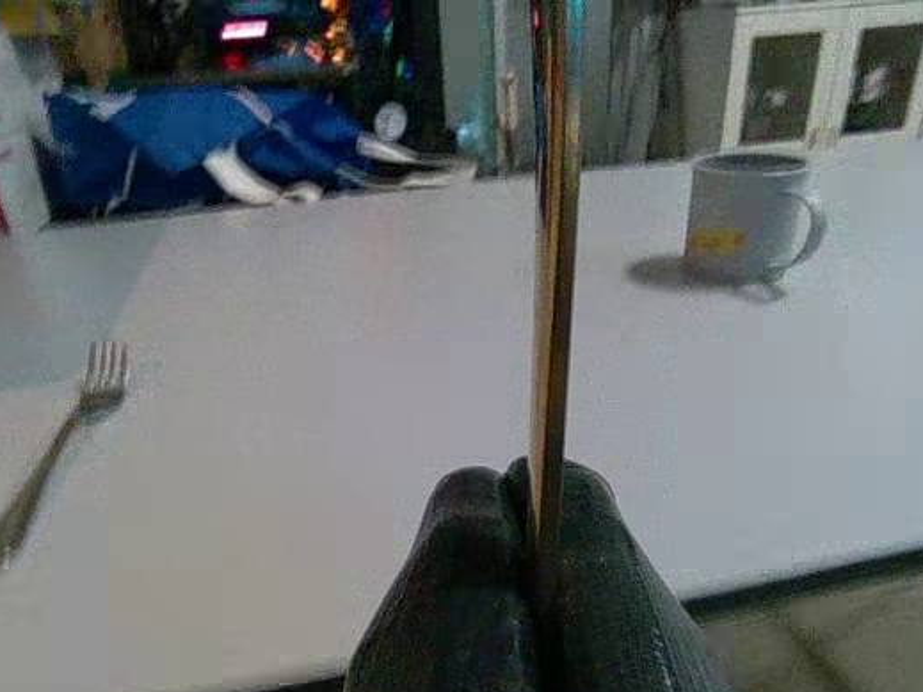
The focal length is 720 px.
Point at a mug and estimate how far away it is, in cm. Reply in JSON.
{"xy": [747, 196], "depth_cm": 49.5}
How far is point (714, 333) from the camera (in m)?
0.446
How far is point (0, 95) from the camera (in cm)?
82.4
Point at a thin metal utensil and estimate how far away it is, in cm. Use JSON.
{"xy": [104, 383], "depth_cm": 40.6}
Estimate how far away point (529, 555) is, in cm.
7.3
